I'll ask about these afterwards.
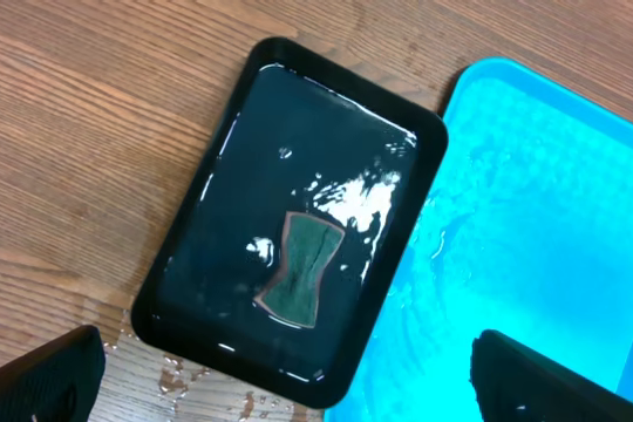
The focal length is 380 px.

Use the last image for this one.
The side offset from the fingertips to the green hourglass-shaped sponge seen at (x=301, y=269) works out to 0.011 meters right.
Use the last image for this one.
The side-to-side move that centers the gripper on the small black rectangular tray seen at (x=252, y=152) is 0.033 meters left.
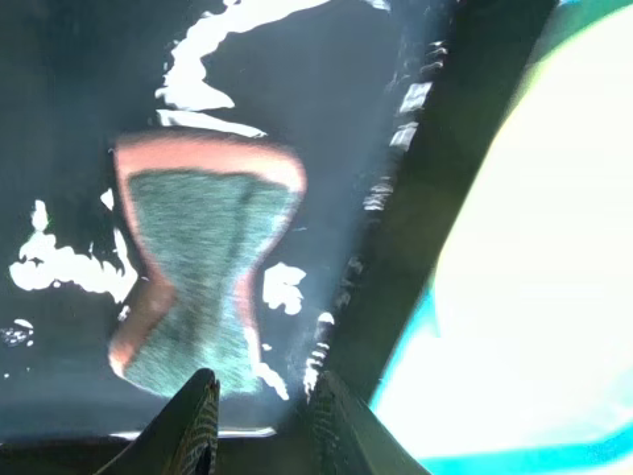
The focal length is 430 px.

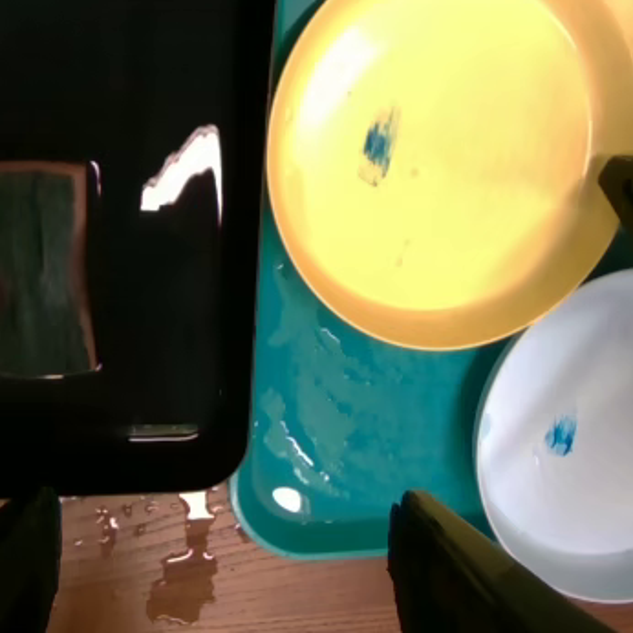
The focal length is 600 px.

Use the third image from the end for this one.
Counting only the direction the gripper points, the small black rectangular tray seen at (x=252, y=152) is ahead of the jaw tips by 0.262 meters.
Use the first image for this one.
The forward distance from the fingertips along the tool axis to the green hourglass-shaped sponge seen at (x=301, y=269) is 0.200 meters.
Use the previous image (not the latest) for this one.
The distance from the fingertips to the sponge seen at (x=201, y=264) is 0.050 meters.
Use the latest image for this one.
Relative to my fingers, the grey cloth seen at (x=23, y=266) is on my left.
